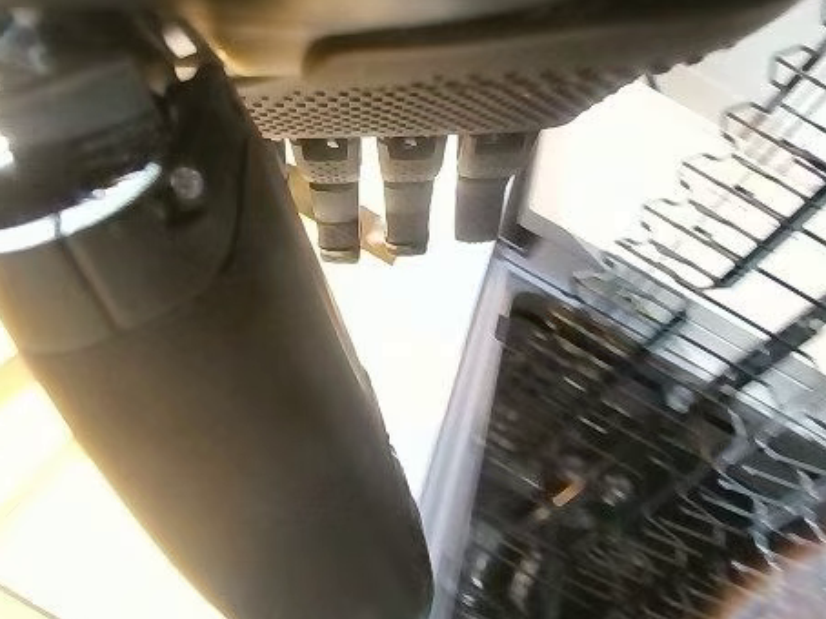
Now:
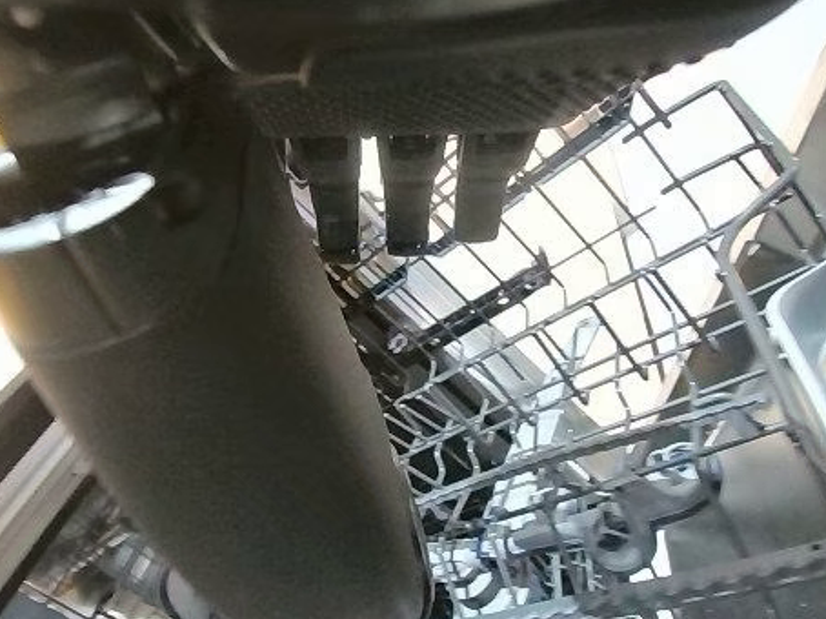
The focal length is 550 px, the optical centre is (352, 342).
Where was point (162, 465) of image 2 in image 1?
on the gripper
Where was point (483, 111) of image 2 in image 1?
on the gripper
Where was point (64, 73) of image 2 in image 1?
on the gripper
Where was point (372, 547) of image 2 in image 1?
on the gripper
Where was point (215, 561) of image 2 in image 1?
on the gripper
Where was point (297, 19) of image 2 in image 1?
on the gripper
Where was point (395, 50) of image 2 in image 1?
on the gripper
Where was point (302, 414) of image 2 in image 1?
on the gripper
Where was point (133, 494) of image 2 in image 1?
on the gripper
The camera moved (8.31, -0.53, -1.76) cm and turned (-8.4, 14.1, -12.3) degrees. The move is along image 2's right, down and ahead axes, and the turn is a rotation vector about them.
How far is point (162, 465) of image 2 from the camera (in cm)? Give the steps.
Same point in image 1: it moves with the camera, so can't triangulate
Estimated depth ≈ 6.8 cm
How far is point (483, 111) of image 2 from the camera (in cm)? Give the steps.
Same point in image 1: it moves with the camera, so can't triangulate
Estimated depth ≈ 6.6 cm
